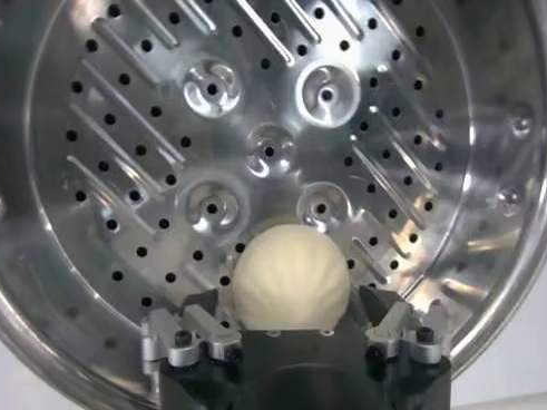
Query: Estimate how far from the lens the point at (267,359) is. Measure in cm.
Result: 14.5
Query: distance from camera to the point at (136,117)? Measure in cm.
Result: 22.0
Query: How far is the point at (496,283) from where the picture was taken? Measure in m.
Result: 0.206
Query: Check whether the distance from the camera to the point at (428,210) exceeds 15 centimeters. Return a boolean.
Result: True
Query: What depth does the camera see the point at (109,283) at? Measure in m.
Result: 0.235
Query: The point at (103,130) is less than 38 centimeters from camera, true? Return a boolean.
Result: True
